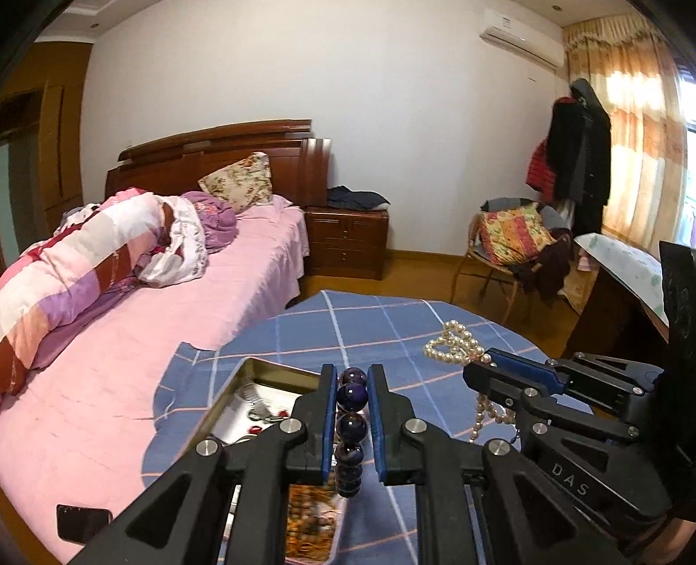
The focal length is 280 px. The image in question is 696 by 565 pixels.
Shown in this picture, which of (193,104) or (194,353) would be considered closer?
(194,353)

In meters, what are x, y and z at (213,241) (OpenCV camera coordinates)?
(-0.568, -0.182, 1.057)

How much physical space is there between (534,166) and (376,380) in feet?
7.054

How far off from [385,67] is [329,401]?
7.228ft

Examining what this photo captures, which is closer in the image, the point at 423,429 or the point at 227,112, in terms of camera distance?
the point at 423,429

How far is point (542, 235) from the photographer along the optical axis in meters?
1.200

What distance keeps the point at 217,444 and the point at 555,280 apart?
1496mm

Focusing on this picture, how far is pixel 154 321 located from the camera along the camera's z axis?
0.623 meters

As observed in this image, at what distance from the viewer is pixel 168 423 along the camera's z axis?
239 millimetres

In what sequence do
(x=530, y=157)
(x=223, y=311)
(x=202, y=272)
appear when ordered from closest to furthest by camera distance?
(x=223, y=311)
(x=202, y=272)
(x=530, y=157)

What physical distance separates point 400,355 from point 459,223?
6.664 ft

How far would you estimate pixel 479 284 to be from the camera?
6.247 feet

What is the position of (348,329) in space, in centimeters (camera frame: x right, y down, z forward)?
(0.0, 7.3, 42.5)

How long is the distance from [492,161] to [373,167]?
98.8 cm

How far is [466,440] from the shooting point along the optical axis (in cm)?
25.8

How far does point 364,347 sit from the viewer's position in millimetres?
391

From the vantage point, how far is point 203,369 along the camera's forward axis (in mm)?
321

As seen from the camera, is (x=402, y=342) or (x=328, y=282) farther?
(x=328, y=282)

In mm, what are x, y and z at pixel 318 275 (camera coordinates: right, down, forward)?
(-203, -51, 1866)

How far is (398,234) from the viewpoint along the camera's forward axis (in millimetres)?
2173

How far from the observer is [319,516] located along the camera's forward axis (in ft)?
0.565

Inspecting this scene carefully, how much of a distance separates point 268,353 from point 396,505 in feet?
0.840

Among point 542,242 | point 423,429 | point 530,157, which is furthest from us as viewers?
point 530,157
